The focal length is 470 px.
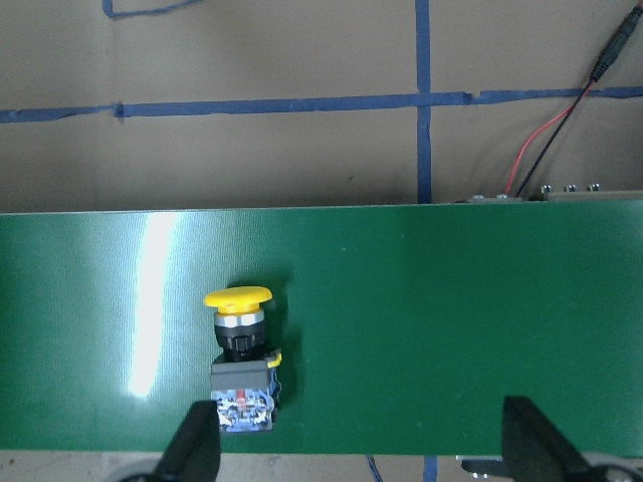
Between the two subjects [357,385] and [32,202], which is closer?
[357,385]

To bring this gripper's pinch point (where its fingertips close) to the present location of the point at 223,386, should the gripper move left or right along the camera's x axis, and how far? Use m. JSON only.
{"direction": "left", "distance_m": 0.066}

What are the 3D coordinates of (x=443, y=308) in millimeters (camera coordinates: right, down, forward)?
(72, 41, 282)

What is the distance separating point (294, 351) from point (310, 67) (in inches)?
8.36

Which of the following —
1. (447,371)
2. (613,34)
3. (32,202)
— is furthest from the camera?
(32,202)

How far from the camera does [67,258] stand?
29.5cm

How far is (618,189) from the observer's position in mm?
342

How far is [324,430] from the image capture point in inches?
11.20

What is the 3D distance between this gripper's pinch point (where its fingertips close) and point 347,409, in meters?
0.132

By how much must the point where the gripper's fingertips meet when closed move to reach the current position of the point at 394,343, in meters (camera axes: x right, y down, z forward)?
(0.031, 0.005, 0.123)

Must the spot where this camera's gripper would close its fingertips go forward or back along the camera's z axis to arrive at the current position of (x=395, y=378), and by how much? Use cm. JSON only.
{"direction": "forward", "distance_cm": 12.3}

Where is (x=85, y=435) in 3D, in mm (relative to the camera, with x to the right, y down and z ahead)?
(-149, 122, 292)

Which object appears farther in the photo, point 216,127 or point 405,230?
point 216,127

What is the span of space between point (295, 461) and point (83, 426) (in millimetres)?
155

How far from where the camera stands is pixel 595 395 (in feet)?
0.906

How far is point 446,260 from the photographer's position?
0.282 m

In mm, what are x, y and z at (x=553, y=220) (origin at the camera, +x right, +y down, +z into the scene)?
(137, -12, 279)

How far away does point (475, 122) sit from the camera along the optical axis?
349mm

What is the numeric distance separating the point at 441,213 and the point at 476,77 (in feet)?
0.432

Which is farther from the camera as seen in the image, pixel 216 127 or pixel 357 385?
pixel 216 127

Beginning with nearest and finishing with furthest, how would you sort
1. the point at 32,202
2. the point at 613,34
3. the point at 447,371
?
the point at 447,371 < the point at 613,34 < the point at 32,202

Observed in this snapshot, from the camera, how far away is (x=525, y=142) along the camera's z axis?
34.4cm

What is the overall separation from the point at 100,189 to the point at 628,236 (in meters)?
0.369

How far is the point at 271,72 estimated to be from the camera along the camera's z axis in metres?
0.359

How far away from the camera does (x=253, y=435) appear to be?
0.938ft

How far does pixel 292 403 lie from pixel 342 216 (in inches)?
4.66

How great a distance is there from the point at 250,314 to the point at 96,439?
132 millimetres
